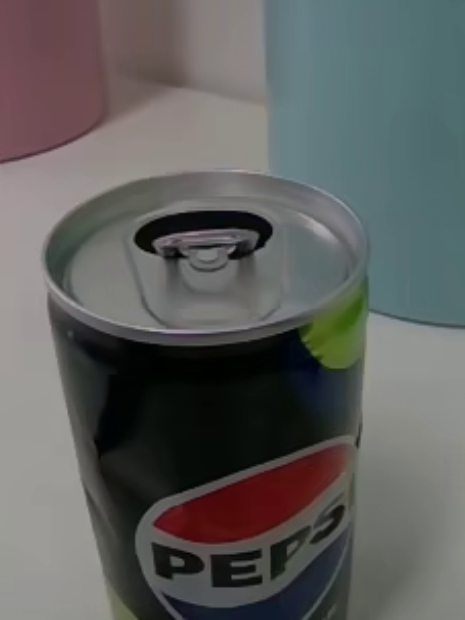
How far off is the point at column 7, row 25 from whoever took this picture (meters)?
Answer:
Approximately 0.382 m
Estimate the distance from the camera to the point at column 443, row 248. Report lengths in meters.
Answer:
Approximately 0.264 m
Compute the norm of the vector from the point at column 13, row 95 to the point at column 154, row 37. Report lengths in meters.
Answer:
Approximately 0.125 m
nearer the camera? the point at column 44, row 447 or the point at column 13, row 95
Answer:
The point at column 44, row 447
